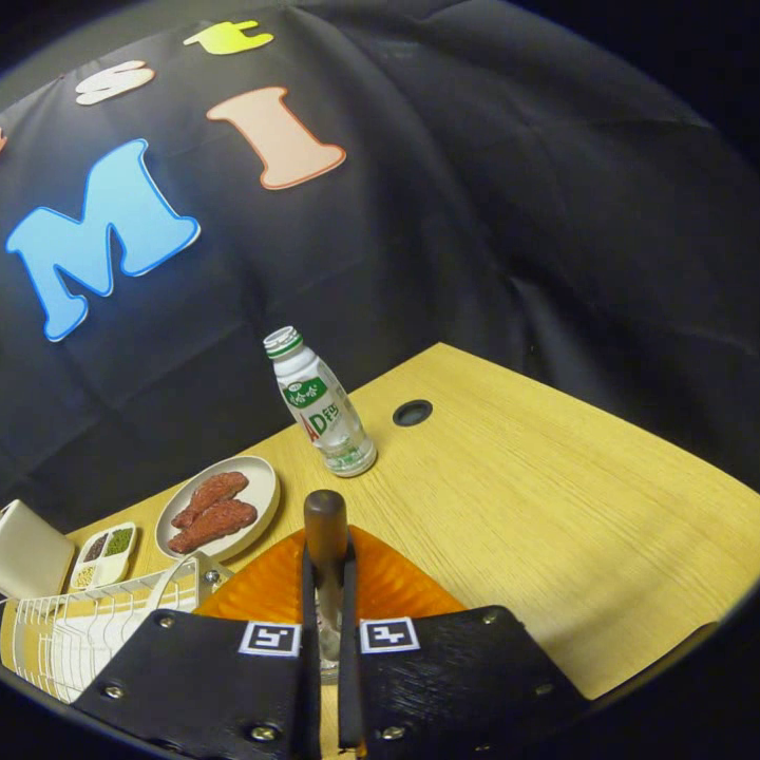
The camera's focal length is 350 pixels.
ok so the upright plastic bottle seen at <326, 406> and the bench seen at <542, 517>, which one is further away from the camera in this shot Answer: The upright plastic bottle, by depth.
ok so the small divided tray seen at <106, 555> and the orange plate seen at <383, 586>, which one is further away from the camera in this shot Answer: The small divided tray, by depth.
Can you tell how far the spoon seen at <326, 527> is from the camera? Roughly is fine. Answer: Looks like 10 cm.
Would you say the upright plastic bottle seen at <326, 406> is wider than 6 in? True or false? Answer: False.
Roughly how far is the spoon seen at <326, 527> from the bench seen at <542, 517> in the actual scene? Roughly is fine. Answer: roughly 21 cm
